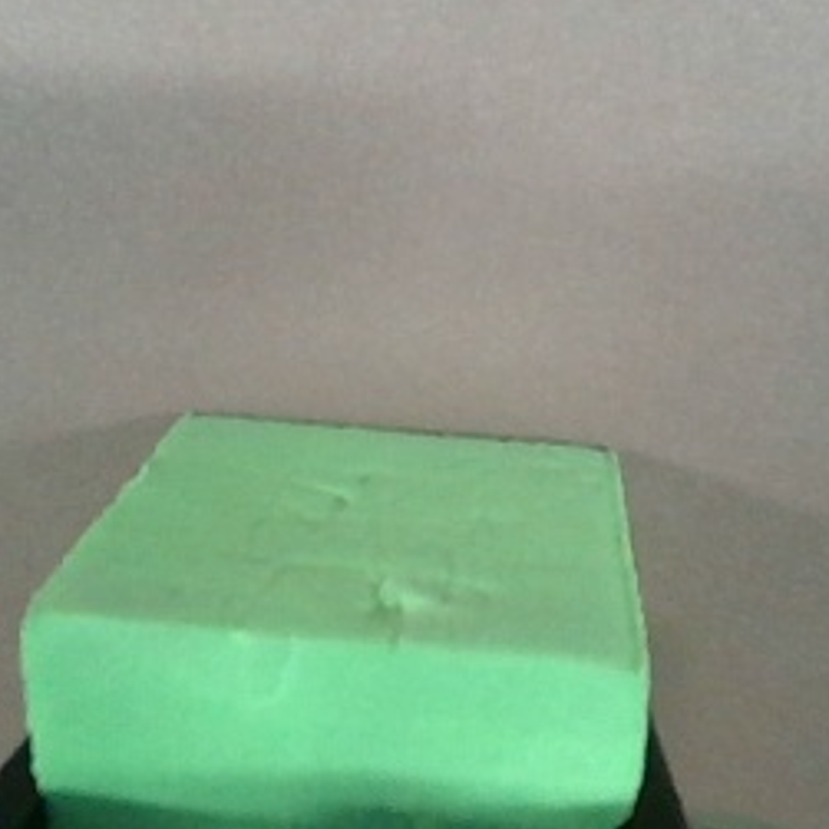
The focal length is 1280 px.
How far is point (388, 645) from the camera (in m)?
0.116
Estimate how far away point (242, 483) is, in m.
0.151
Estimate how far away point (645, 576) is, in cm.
17.7
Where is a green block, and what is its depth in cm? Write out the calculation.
Position in the image: (338, 672)
Endpoints: (34, 746), (642, 746)
Span in pixels = 642 - 34 = 608 px
Real span ~ 5.7 cm
Depth = focal length * real span / span in pixels = 1280 * 5.7 / 608 = 12.0 cm
